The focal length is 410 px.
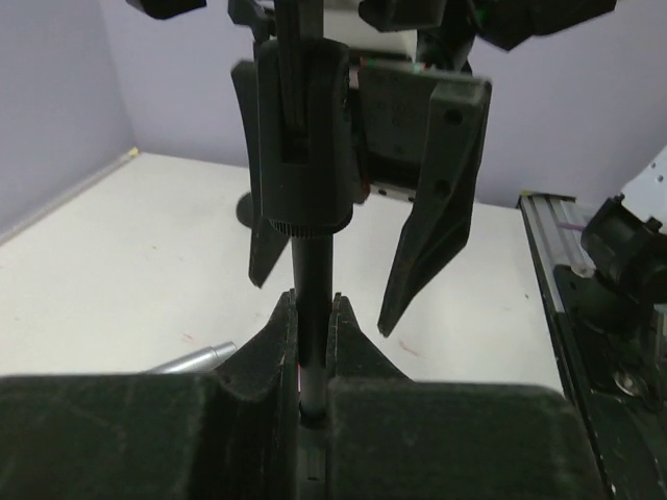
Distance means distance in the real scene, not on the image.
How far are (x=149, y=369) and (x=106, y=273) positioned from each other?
0.568 feet

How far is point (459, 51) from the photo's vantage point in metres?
0.25

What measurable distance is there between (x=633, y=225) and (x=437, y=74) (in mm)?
317

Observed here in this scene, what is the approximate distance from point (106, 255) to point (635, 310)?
2.052ft

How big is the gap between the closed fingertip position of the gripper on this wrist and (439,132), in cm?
9.2

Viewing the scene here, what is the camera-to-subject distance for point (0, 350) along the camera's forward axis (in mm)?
406

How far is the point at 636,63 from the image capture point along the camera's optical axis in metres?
0.57

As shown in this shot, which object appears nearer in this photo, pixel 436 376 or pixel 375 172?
pixel 375 172

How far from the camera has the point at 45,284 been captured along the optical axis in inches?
19.06

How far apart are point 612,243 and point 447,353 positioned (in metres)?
0.20

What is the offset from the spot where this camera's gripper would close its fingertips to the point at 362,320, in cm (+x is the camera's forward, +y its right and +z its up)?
(31.5, 3.6, -5.5)

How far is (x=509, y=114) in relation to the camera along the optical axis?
0.64 metres

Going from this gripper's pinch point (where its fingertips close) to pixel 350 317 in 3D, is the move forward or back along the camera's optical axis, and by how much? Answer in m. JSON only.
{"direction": "back", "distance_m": 0.029}

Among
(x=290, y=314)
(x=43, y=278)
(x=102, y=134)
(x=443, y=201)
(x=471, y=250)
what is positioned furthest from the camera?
(x=102, y=134)

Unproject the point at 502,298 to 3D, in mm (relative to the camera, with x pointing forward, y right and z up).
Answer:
(505, 207, -54)

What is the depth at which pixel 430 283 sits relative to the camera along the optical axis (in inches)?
20.47

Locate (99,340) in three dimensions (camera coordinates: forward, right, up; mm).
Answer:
(423, -248, -89)

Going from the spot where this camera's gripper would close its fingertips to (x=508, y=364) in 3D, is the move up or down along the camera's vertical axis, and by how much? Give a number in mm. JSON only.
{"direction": "down", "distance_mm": 95}

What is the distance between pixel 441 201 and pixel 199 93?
668mm

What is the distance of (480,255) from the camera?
0.57m

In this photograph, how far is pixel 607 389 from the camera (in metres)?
0.40

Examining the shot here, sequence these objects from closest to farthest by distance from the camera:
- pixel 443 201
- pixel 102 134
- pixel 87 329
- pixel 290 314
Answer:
pixel 290 314
pixel 443 201
pixel 87 329
pixel 102 134

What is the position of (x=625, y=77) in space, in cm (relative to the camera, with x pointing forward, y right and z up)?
(58.3, 41.9, 25.7)

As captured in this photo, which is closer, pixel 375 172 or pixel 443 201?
pixel 443 201

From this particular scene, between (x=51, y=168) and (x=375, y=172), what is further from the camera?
(x=51, y=168)

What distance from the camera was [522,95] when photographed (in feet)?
2.05

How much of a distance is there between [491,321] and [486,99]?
14.03 inches
